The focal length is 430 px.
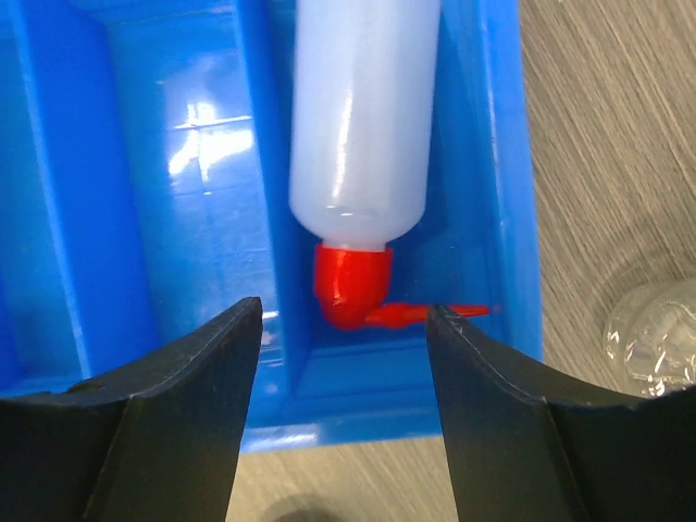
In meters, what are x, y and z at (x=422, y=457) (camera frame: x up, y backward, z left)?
(-0.109, -0.234, -0.040)

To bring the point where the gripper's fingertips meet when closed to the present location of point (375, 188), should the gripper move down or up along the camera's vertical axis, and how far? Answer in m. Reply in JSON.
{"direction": "up", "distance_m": 0.046}

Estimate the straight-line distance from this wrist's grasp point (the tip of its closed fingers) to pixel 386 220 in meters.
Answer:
0.044

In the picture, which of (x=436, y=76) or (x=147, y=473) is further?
(x=436, y=76)

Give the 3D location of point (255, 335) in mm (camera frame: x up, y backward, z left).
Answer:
(-24, -139, 31)

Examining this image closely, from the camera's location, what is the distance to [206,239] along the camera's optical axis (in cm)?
22.4

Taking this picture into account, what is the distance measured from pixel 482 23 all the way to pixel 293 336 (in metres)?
0.133

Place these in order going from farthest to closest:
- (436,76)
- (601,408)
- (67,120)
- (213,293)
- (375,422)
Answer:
(213,293), (436,76), (67,120), (375,422), (601,408)

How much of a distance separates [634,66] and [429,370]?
0.178m

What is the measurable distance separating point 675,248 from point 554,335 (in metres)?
0.075

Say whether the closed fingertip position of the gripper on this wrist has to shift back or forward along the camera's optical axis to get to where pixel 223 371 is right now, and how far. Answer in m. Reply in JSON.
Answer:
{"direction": "back", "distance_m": 0.045}

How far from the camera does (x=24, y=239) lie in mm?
228

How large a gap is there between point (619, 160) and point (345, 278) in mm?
152

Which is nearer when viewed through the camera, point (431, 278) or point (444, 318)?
point (444, 318)

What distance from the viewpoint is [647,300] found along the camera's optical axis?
193 mm

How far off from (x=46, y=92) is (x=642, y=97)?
0.877ft

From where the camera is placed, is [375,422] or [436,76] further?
[436,76]

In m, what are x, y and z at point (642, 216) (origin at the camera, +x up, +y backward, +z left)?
(0.022, -0.213, -0.148)

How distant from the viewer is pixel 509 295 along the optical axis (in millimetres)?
138

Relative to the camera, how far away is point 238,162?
0.219 m

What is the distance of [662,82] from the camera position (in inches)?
8.10

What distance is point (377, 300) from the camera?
0.603 ft

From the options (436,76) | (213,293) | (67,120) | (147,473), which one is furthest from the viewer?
(213,293)

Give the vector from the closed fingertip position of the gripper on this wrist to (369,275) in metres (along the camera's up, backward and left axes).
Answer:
(0.012, -0.030, -0.011)

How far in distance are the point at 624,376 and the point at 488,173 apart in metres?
0.157

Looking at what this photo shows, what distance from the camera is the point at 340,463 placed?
0.237 metres

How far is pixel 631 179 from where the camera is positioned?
211 millimetres
